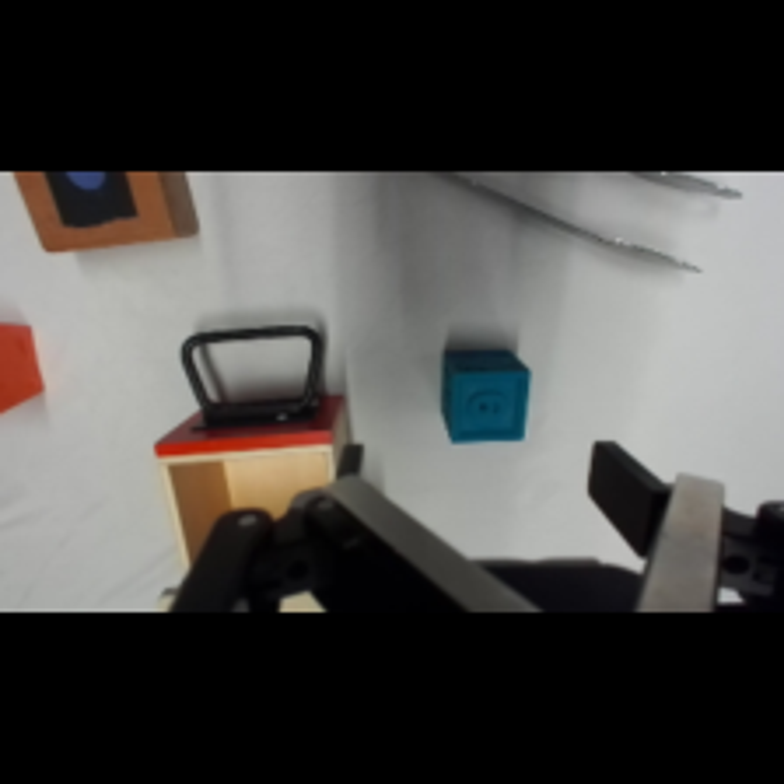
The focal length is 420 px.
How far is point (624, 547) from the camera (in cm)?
40.8
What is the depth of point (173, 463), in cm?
27.9
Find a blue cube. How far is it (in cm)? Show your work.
Position in the image: (484, 393)
Edges: (446, 397), (526, 397)
Size in pixels = 526 − 446 = 80 px
Real size ≈ 5.7 cm
Depth = focal length × real size ÷ size in pixels = 420 × 5.7 ÷ 80 = 29.9 cm
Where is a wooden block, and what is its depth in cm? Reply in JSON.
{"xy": [68, 211], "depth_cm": 26.2}
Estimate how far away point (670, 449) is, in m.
0.37
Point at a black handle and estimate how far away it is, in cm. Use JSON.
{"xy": [215, 414], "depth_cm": 30.4}
